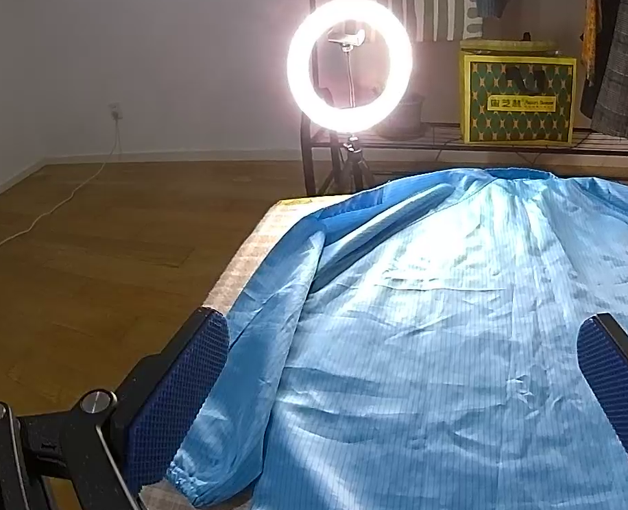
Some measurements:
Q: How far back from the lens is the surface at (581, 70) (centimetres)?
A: ~100.7 centimetres.
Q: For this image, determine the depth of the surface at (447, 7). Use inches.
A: ~40.3 inches.
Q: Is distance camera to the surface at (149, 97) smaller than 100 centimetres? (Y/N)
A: N.
